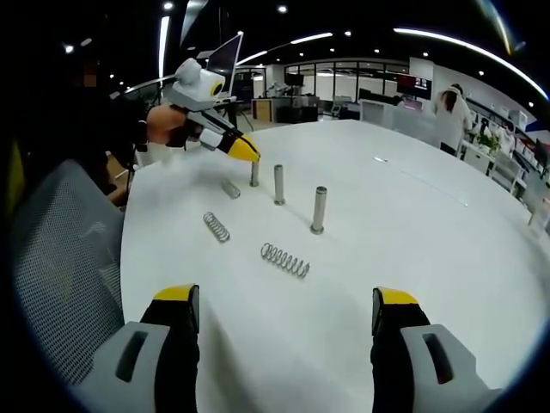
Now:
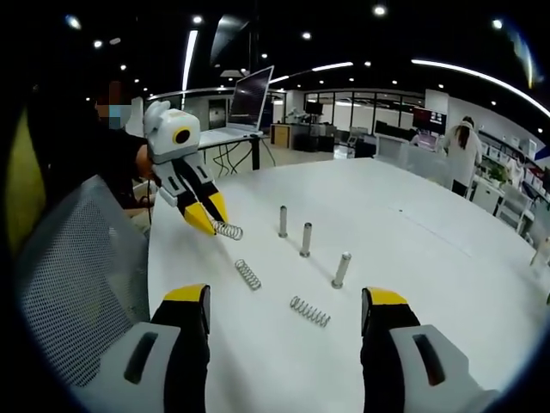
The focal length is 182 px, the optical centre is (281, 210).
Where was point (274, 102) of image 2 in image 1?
[254, 78]
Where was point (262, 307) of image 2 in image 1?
[231, 259]
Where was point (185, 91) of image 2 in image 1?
[162, 78]
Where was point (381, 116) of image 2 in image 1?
[365, 84]
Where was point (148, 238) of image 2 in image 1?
[124, 213]
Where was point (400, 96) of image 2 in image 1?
[384, 65]
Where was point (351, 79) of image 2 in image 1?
[332, 49]
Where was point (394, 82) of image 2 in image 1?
[377, 50]
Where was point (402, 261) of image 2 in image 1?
[391, 206]
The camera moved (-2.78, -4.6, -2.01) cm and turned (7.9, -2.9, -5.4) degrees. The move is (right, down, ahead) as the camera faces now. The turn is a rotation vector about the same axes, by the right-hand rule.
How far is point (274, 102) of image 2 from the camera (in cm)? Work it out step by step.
Same point in image 1: (254, 78)
Lens distortion: too large to triangulate
Estimated depth ≈ 548.8 cm
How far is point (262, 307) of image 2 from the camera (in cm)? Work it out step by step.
Same point in image 1: (231, 259)
Lens distortion: too large to triangulate
Estimated depth ≈ 20.1 cm
